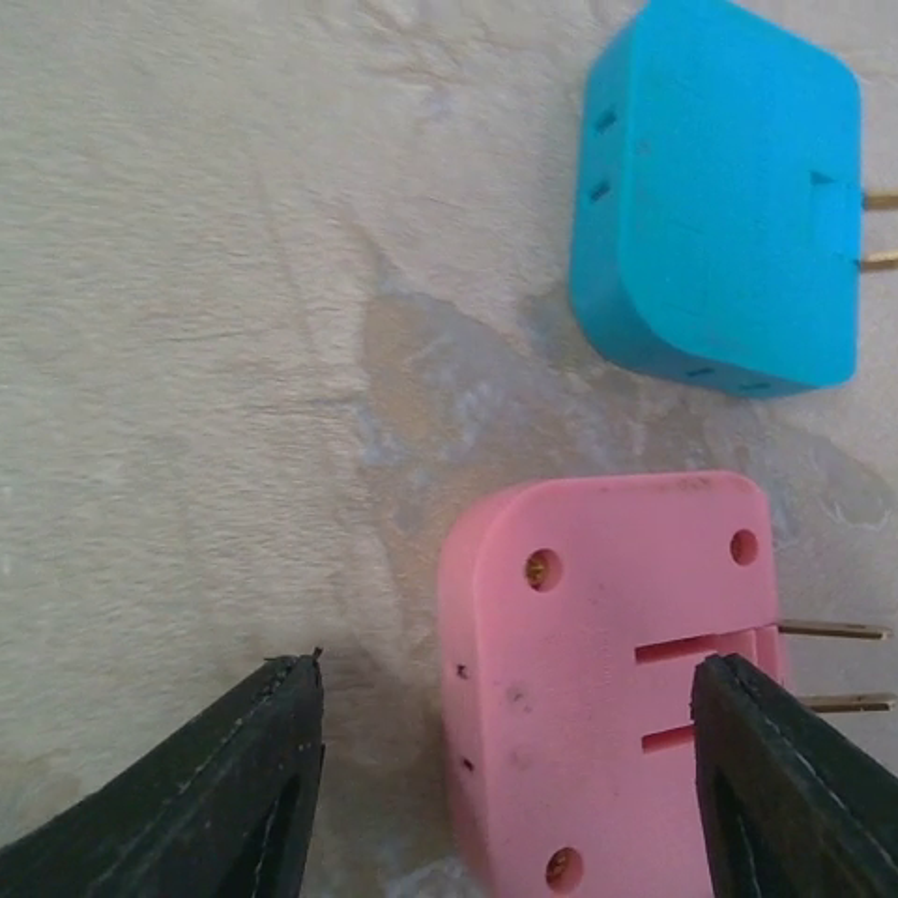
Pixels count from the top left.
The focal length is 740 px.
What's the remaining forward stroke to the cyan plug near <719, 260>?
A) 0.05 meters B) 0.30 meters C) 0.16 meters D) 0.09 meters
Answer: A) 0.05 meters
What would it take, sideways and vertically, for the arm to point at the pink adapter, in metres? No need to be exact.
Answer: Right: 0.01 meters, up: 0.01 meters.
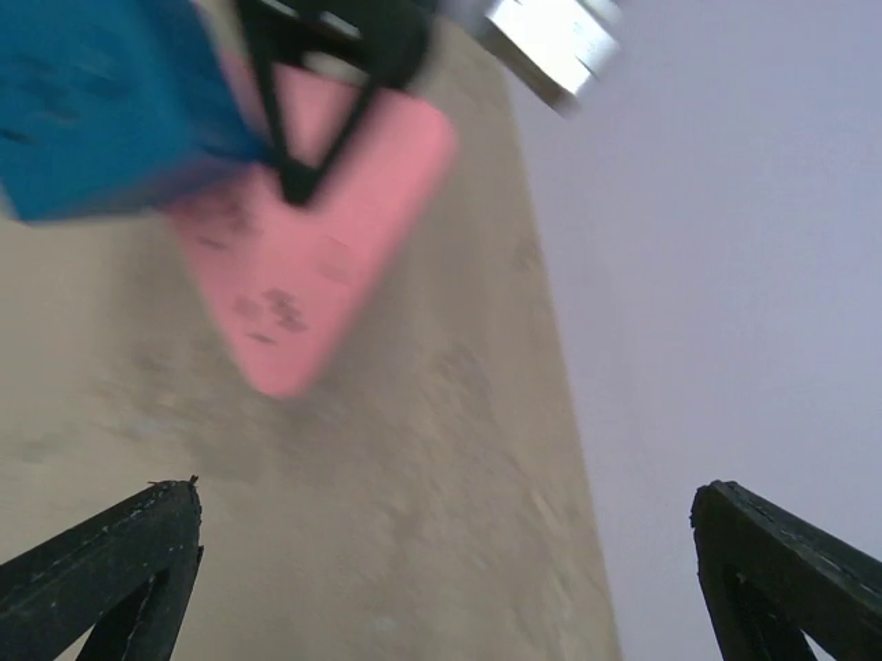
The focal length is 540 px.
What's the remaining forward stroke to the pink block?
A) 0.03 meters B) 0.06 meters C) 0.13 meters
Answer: C) 0.13 meters
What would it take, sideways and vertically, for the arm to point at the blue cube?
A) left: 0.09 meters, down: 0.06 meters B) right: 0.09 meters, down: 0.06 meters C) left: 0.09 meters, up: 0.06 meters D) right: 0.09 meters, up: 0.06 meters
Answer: C) left: 0.09 meters, up: 0.06 meters
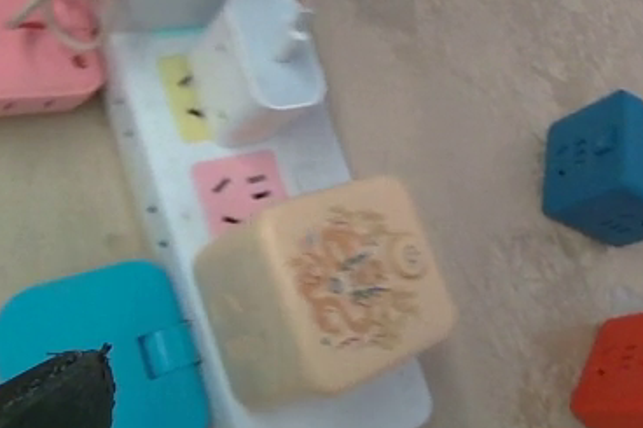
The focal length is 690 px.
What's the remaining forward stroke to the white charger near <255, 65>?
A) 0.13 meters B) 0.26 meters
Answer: A) 0.13 meters
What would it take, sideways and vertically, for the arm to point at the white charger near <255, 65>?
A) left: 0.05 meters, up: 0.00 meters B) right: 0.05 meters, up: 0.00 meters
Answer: A) left: 0.05 meters, up: 0.00 meters
